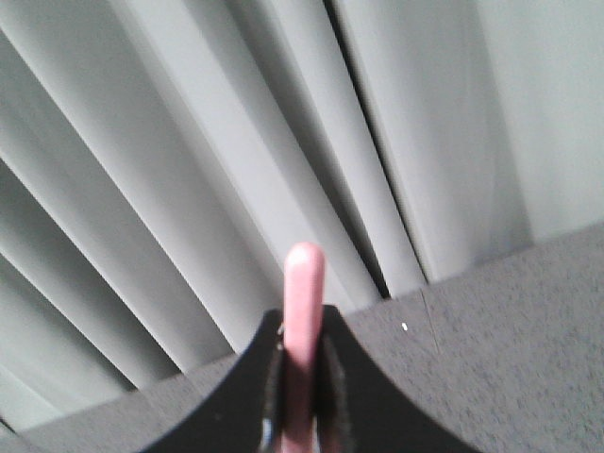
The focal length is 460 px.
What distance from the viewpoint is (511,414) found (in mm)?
333

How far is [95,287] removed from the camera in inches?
21.55

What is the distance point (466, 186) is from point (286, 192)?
0.17 meters

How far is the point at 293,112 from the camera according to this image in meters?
0.44

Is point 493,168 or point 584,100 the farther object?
point 493,168

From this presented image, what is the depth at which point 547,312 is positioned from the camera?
389 mm

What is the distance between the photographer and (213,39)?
383 millimetres

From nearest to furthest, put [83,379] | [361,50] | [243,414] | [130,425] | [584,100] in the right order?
[243,414]
[361,50]
[584,100]
[130,425]
[83,379]

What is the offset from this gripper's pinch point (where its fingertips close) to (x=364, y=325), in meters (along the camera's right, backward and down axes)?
(0.065, -0.366, 0.082)

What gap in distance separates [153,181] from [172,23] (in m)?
0.15

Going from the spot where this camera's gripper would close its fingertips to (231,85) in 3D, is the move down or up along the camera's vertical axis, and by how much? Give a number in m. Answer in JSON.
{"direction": "up", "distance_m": 0.143}

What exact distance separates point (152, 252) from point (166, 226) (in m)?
0.07

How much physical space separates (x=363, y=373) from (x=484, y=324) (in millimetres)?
368

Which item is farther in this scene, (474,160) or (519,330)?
(474,160)

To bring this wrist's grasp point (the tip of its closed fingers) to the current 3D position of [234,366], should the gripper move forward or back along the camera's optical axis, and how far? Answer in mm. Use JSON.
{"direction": "back", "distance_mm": 31}

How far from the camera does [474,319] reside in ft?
1.38

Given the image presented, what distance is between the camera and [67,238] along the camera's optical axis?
528 mm

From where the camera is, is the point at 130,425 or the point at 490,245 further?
the point at 130,425

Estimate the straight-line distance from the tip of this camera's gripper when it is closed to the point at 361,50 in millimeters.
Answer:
315

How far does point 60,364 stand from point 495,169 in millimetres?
546

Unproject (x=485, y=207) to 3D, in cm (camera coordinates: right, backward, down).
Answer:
(18.7, -46.9, -0.8)

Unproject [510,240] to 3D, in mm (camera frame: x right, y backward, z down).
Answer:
(221, -490, 26)

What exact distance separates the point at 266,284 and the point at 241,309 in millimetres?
41

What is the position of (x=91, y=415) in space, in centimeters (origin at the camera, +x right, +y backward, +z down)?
(-26.1, -59.0, 25.2)

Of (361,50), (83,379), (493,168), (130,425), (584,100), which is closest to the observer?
(361,50)

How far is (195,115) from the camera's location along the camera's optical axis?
43.9 centimetres

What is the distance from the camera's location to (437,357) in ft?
1.33
